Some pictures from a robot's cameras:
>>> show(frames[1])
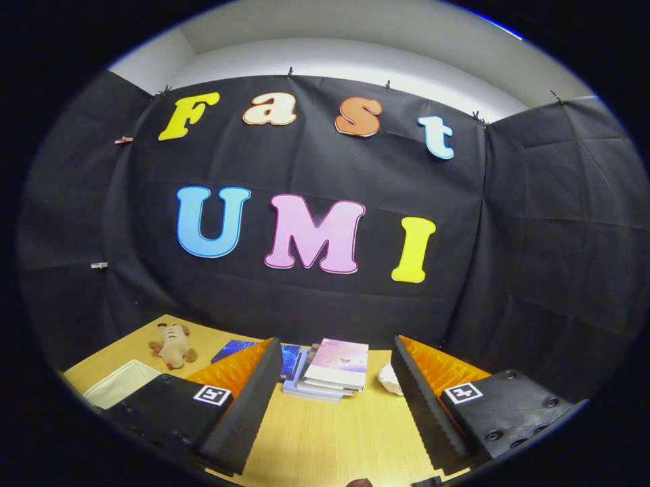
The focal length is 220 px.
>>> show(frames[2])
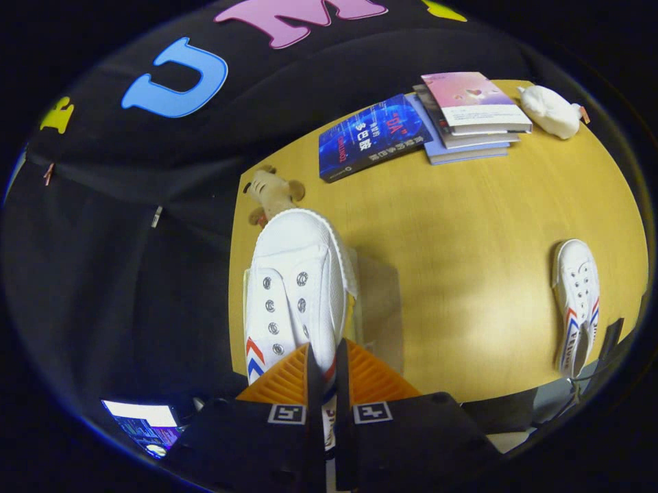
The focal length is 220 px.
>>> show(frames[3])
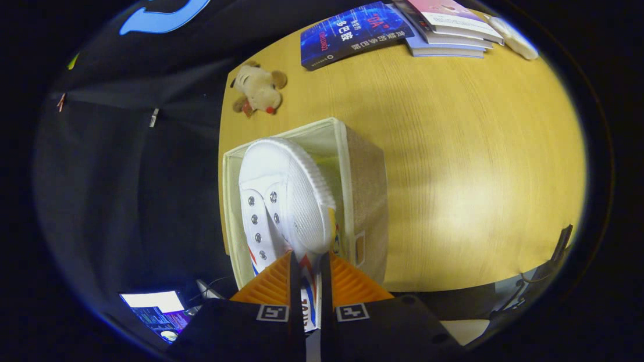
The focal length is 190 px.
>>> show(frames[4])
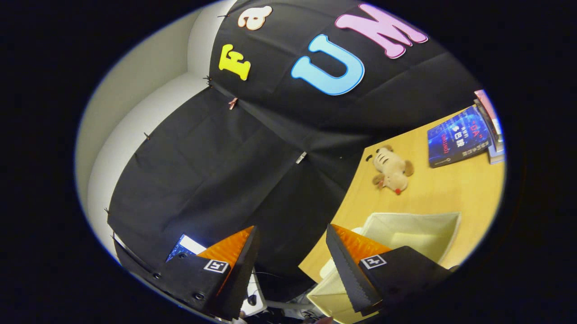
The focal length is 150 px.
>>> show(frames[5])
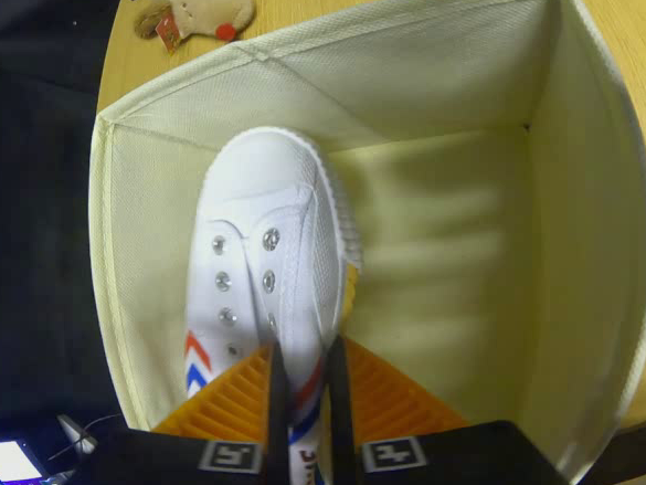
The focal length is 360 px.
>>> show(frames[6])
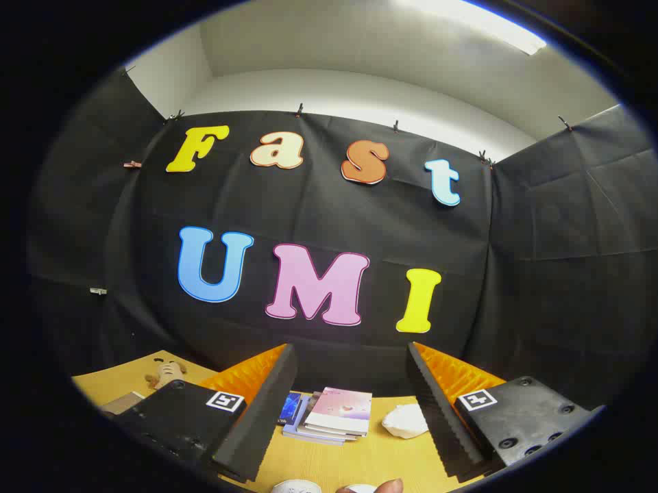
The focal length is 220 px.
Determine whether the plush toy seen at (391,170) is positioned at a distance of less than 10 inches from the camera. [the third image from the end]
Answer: no
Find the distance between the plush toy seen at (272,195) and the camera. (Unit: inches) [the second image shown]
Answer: 21.3
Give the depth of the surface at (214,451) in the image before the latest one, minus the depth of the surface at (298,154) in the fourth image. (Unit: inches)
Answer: -40.8
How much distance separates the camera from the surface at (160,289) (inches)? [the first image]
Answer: 33.1
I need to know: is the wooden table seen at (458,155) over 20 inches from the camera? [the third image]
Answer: no
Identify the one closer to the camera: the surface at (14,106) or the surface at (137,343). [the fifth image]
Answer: surface at (137,343)
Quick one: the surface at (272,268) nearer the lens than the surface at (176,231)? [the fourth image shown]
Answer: no
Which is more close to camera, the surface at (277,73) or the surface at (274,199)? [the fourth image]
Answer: surface at (277,73)
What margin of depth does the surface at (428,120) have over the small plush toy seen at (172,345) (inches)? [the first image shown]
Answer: 13.1
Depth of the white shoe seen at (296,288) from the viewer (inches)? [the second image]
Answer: 5.5
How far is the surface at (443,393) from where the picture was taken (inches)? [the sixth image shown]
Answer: 2.9
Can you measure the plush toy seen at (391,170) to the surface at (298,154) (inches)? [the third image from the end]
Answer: 29.5
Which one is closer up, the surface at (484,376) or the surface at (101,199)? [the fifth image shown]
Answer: surface at (101,199)
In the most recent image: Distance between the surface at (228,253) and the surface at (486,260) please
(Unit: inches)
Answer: 44.9
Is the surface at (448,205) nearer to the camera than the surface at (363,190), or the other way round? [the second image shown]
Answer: surface at (448,205)
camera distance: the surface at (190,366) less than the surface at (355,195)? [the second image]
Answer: no
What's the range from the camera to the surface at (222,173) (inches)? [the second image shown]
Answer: 33.6
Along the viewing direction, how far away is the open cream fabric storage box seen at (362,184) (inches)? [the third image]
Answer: 7.4
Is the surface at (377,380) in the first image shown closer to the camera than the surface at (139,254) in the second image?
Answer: yes
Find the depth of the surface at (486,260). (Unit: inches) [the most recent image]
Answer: 34.2
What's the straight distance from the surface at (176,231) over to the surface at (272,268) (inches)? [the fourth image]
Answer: 27.5
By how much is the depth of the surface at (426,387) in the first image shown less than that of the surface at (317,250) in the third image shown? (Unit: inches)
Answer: 2.5
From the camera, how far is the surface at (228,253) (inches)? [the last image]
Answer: 32.8
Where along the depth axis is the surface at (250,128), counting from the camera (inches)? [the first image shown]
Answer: 32.4
